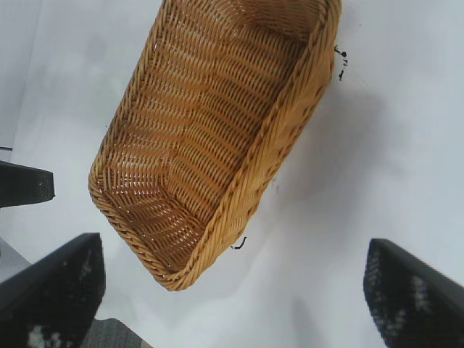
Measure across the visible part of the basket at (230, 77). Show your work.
Physical span ≈ 17.7 cm
Opposite edges: (126, 88), (284, 158)
Span in the image = √((284 − 126)² + (158 − 88)²) = 173 px
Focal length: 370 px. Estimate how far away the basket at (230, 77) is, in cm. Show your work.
Depth = focal length × physical span / span in the image = 370 × 17.7 / 173 = 37.9 cm
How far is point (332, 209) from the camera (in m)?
0.33
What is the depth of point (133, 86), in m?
0.38
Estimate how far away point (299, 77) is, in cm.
27.0
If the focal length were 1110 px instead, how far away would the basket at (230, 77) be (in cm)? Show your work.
Depth = focal length × physical span / span in the image = 1110 × 17.7 / 173 = 113.6 cm
